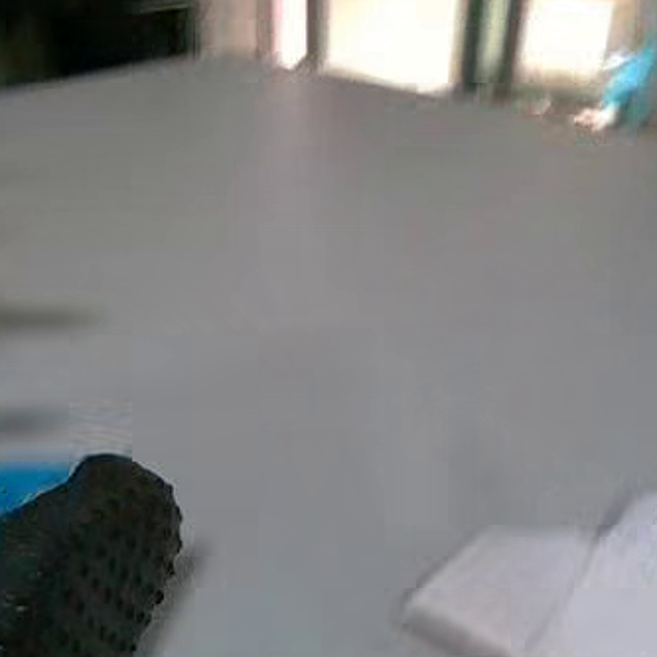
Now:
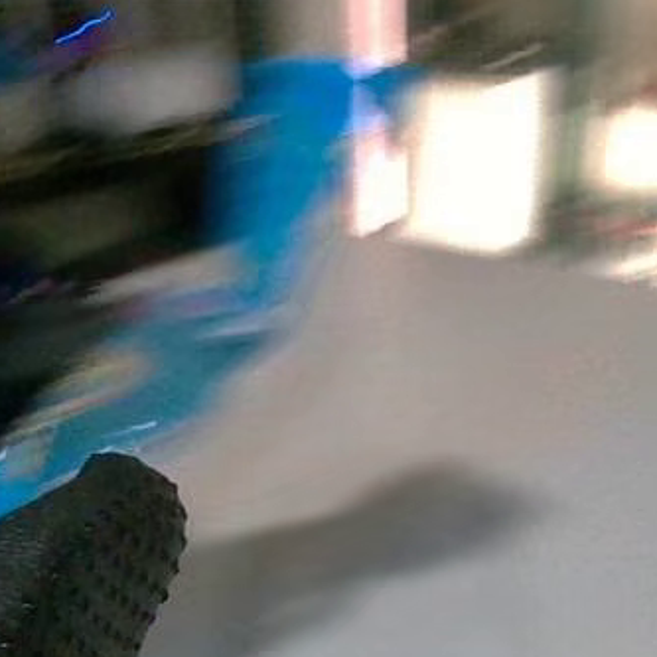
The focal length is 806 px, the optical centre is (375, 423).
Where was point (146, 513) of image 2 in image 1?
on the gripper
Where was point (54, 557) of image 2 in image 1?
on the gripper
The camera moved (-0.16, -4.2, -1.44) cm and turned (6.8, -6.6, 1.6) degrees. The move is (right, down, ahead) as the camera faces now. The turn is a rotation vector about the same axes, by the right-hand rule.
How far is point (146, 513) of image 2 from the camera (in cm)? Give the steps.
Same point in image 1: it moves with the camera, so can't triangulate
Depth ≈ 9.3 cm
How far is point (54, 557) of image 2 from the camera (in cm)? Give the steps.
Same point in image 1: it moves with the camera, so can't triangulate
Depth ≈ 7.3 cm
